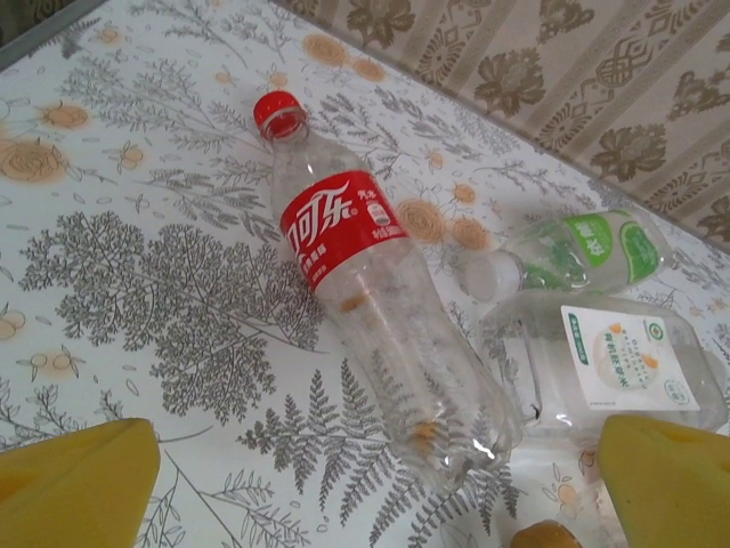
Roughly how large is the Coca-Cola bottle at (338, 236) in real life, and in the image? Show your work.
Physical span ≈ 23.6 cm
Edges: (258, 101), (476, 467)
Span in the image = √((476 − 258)² + (467 − 101)²) = 426 px
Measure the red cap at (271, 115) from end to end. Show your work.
Physical span ≈ 2.8 cm
Edges: (257, 123), (298, 103)
Span in the image = √((298 − 257)² + (123 − 103)²) = 46 px
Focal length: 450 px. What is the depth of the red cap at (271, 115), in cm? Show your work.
Distance from the camera = focal length × physical span ÷ span in the image = 450 × 2.8 ÷ 46 = 27.4 cm
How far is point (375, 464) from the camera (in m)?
0.23
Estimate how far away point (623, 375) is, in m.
0.25
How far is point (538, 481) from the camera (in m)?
0.26
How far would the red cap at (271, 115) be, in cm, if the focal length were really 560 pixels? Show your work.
Distance from the camera = focal length × physical span ÷ span in the image = 560 × 2.8 ÷ 46 = 34.1 cm
